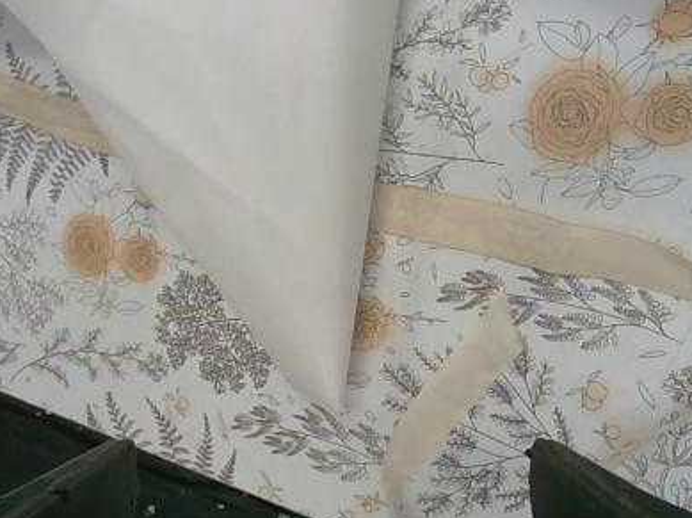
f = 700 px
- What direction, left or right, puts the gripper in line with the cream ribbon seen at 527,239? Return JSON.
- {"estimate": "right"}
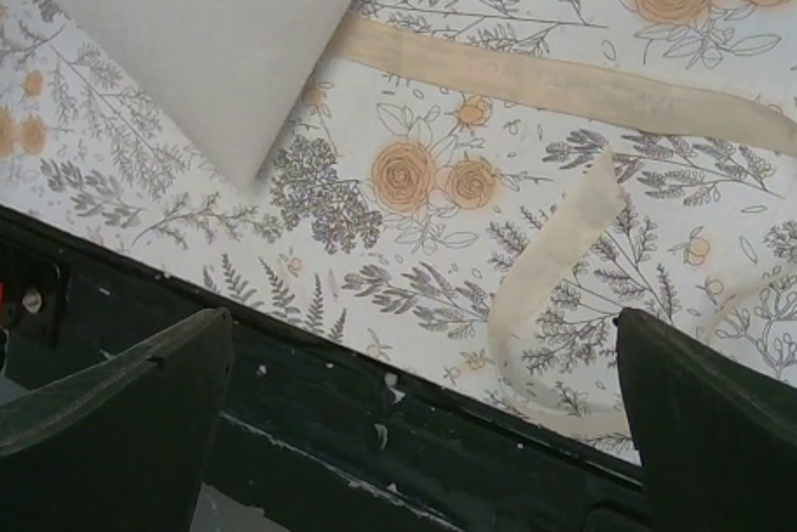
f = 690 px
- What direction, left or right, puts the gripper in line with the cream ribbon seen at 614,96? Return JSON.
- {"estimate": "right"}
